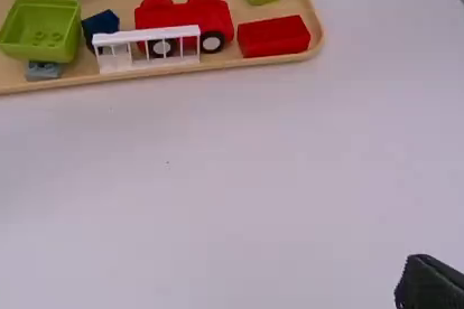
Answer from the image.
Rotate the picture 270 degrees clockwise. Does the long red brick at (274, 36) end up below or above the red vehicle?
Options: above | below
above
After turning the image 90 degrees clockwise, is the long red brick at (274, 36) below or above the red vehicle?
Options: above | below
below
